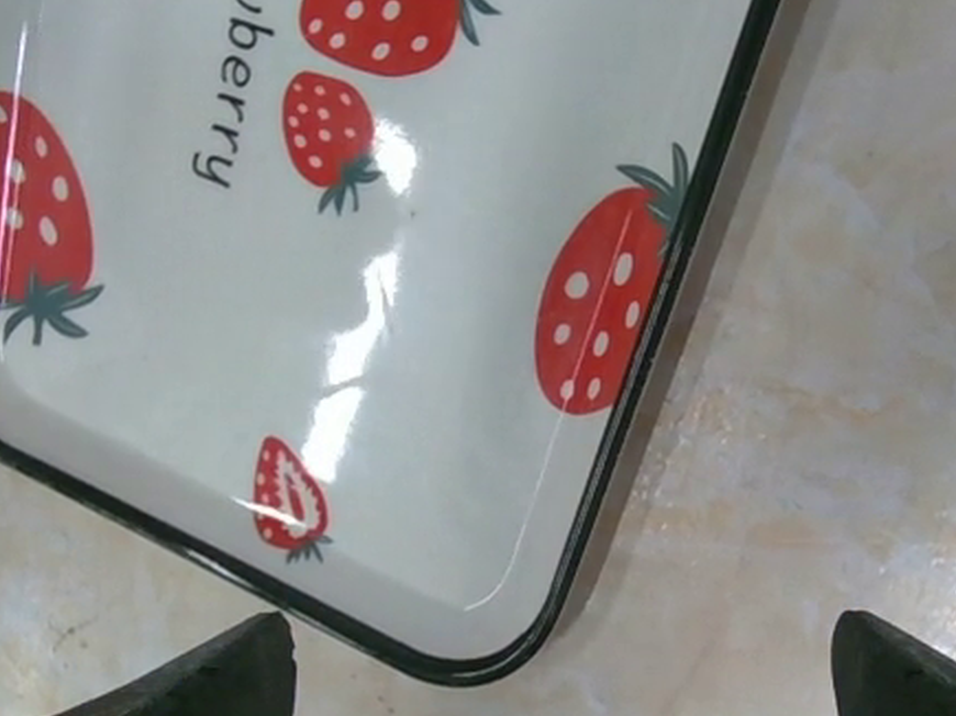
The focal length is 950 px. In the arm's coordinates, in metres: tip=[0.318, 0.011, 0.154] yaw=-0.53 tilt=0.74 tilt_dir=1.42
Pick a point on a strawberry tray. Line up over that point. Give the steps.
Strawberry tray: at (330, 187)
Spot straight below the gripper: (726, 486)
Error right in the image ≈ -0.127 m
Error up in the image ≈ 0.089 m
Image right, in the arm's axes = (cos(yaw), sin(yaw)) = (cos(-0.53), sin(-0.53)) = (0.863, -0.506)
Image up, in the arm's axes = (-sin(yaw), cos(yaw)) = (0.506, 0.863)
Move = error right · image right + error up · image up = -0.127 · (0.863, -0.506) + 0.089 · (0.506, 0.863) = (-0.065, 0.141) m
Goal = tip + move = (0.318, 0.011) + (-0.065, 0.141) = (0.253, 0.152) m
Length of the move = √((-0.065)² + 0.141²) = 0.155 m
Lined up to begin with (within 0.02 m)? 0.155 ≥ 0.02, so no
